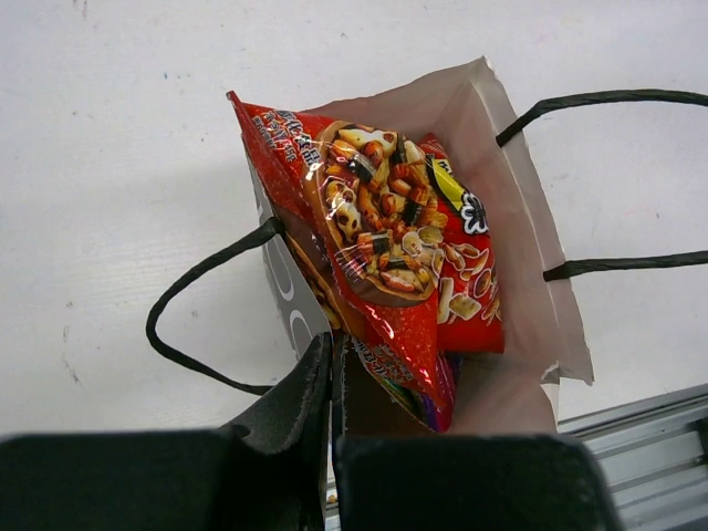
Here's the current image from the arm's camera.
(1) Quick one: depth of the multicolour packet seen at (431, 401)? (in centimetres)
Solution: 14.3 centimetres
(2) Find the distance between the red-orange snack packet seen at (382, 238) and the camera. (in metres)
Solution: 0.143 metres
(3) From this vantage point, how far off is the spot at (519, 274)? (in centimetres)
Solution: 17.3 centimetres
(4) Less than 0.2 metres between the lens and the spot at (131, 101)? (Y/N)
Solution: N
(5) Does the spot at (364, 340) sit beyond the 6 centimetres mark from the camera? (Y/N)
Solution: Y
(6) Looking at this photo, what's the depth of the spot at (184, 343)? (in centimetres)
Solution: 33.3 centimetres
